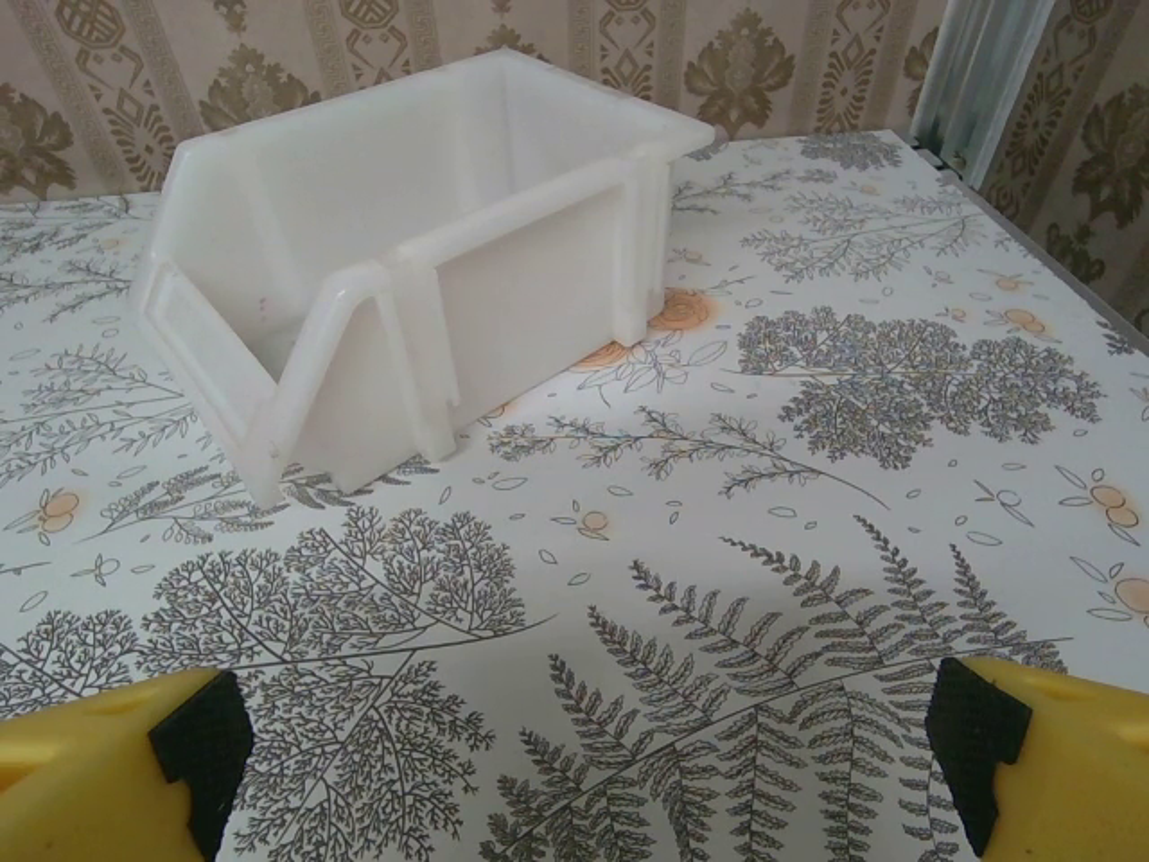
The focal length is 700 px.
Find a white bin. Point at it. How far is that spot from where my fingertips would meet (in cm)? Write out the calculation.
Where the fingertips would meet: pixel (588, 697), depth ≈ 9.3 cm
White bin: pixel (377, 261), depth ≈ 18.2 cm
Ahead = object depth − fingertip depth = 18.2 − 9.3 = 8.9 cm
Right of the fingertips ≈ -5.4 cm
Down from the fingertips ≈ -8.0 cm
Distance = √(ahead² + right² + down²) = √(8.9² + (-5.4)² + (-8.0)²) = 13.1 cm
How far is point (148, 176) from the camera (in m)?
0.41
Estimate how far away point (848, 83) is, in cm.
43.4
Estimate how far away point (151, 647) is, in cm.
19.1
